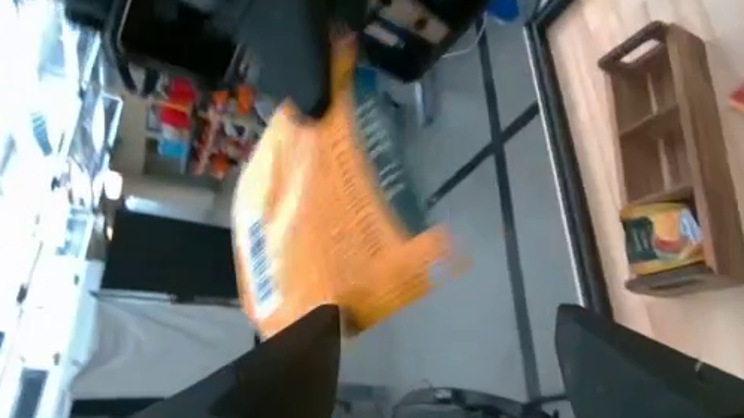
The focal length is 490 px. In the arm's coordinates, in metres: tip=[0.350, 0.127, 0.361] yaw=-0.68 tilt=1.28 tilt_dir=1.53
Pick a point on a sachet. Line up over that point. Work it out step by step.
Sachet: at (336, 217)
Where the gripper would land: (452, 329)
Offset right in the image ~ 0.001 m
Offset up in the image ~ 0.021 m
Image right, in the arm's axes = (cos(yaw), sin(yaw)) = (cos(-0.68), sin(-0.68)) = (0.778, -0.629)
Image up, in the arm's axes = (-sin(yaw), cos(yaw)) = (0.629, 0.778)
Move = offset right * image right + offset up * image up = 0.001 * (0.778, -0.629) + 0.021 * (0.629, 0.778) = (0.014, 0.016) m
Target = tip + move = (0.350, 0.127) + (0.014, 0.016) = (0.364, 0.143) m
Distance to move = sqrt(0.014**2 + 0.016**2) = 0.021 m
Lined up already (within 0.02 m)? 0.021 >= 0.02, so no
